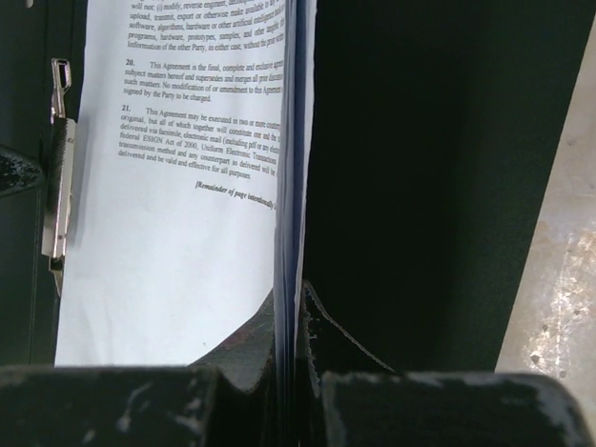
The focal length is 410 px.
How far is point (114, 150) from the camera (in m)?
0.196
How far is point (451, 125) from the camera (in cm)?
15.1
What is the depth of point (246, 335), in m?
0.094
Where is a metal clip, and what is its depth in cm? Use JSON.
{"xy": [64, 126], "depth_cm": 19.8}
